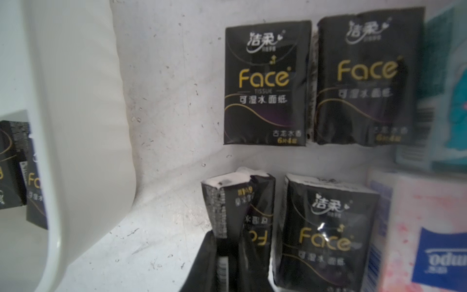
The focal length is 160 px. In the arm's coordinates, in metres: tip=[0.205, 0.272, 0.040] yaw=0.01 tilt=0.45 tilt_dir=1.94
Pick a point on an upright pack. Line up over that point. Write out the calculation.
Upright pack: pixel (240, 202)
Spot straight below the gripper: (229, 239)
Offset right in the image ≈ 0.008 m
Offset up in the image ≈ 0.026 m
Image right, in the arm's axes = (cos(yaw), sin(yaw)) = (cos(0.01), sin(0.01)) = (1.000, 0.010)
Image up, in the arm's axes = (-sin(yaw), cos(yaw)) = (-0.010, 1.000)
Move = offset right × image right + offset up × image up = 0.008 × (1.000, 0.010) + 0.026 × (-0.010, 1.000) = (0.008, 0.026) m
Goal = tip + move = (0.205, 0.272) + (0.008, 0.026) = (0.213, 0.298) m
Length of the move = √(0.008² + 0.026²) = 0.027 m
Lined up before the move (within 0.02 m)? 0.027 ≥ 0.02, so no
